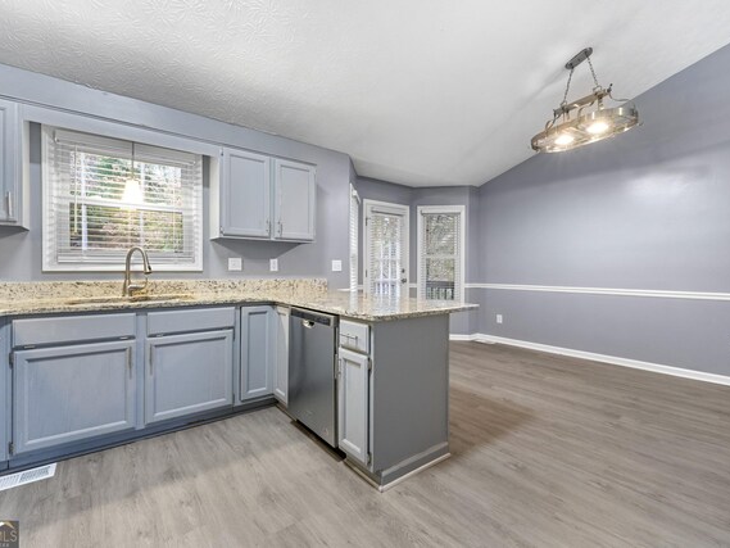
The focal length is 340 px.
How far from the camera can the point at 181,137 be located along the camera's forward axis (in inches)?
101

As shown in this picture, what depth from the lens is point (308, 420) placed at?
7.21 feet

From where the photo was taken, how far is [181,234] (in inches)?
110

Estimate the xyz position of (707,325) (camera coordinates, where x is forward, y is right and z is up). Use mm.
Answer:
(3619, 3468, -522)

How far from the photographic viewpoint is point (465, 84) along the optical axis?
124 inches

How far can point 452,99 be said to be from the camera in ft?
10.9

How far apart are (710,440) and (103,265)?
4.41 meters

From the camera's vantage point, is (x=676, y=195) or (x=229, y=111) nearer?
(x=229, y=111)

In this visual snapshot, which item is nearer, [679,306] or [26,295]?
[26,295]

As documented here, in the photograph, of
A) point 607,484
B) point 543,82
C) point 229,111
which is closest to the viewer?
point 607,484

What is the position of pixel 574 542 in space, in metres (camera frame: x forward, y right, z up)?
(1.45, 0.86, -1.11)

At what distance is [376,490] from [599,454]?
1.43m

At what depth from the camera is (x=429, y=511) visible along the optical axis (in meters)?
1.59

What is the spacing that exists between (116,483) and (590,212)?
17.2 ft

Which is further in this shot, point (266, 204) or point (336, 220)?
point (336, 220)

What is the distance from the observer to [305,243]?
3382 millimetres

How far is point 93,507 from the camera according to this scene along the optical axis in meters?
1.50

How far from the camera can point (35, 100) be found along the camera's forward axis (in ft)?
6.95

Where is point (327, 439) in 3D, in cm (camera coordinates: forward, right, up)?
(202, -23, -100)

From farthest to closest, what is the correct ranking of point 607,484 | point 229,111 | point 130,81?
point 229,111, point 130,81, point 607,484

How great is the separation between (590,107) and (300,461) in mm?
4463

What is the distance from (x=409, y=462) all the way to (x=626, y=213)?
3.97 metres

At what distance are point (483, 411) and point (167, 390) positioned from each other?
233cm
